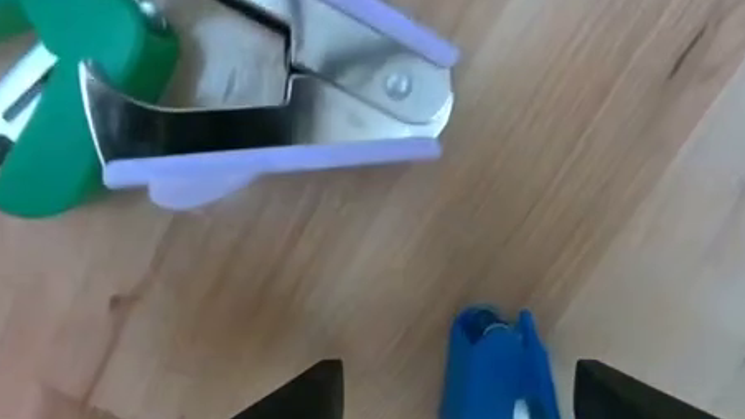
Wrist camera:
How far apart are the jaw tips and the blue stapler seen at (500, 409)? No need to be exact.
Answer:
1cm
